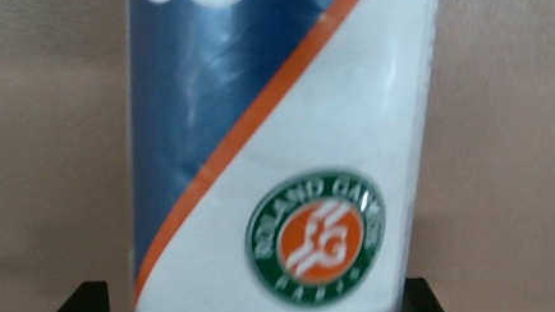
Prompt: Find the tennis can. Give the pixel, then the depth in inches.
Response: (x=285, y=119), 3.7 inches

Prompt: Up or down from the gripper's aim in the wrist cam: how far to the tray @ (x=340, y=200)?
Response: Not visible

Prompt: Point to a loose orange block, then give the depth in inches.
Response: Not in this picture

